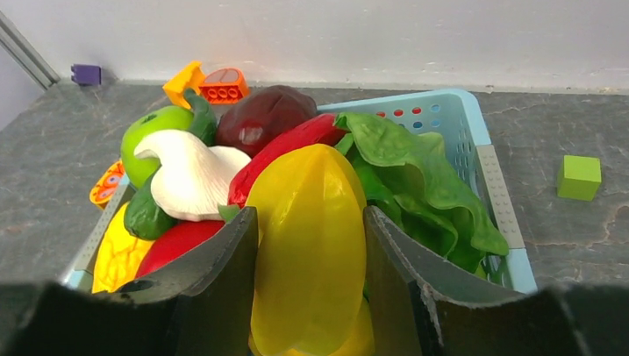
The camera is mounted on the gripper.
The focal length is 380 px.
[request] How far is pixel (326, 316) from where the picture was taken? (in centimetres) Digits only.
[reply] 13.9
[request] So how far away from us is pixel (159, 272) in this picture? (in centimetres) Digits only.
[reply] 8.5
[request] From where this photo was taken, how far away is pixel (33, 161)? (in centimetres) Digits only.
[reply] 53.9
